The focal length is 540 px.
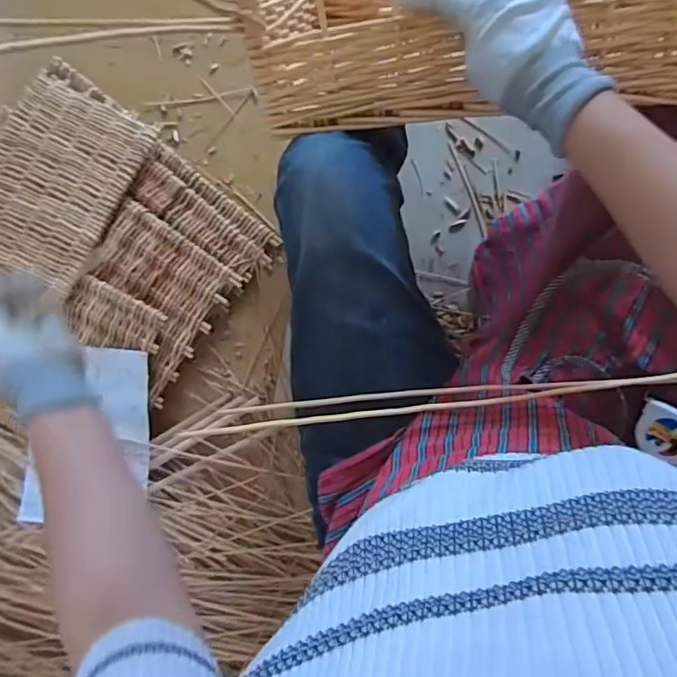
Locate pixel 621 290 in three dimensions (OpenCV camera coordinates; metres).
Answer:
(0.268, -0.045, 0.493)

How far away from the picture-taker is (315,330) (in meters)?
0.49

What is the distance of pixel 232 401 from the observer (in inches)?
38.25

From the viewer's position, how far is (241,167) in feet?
3.18

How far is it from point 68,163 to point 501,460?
90.9 centimetres

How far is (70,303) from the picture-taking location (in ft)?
3.07

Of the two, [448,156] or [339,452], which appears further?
[448,156]

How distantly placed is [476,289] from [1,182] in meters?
0.82

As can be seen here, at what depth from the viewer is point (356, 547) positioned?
29.6cm

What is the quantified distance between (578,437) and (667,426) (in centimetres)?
10.0

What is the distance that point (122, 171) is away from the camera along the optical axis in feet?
3.08

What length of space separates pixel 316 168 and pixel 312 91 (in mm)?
91

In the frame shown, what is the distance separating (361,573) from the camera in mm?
283

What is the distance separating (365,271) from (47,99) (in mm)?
797

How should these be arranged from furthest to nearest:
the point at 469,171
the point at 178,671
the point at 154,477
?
the point at 154,477
the point at 469,171
the point at 178,671

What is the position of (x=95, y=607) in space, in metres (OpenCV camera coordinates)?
(-0.179, 0.200, 0.418)

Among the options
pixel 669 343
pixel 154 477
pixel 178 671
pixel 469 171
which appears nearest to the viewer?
pixel 178 671

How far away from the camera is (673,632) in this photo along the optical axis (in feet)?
0.66

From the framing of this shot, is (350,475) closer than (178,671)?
No

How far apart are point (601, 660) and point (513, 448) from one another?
23.4cm

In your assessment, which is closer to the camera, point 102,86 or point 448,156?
point 448,156

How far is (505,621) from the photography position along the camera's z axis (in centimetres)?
22.3

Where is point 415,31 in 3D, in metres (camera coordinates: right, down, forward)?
(0.068, -0.264, 0.462)
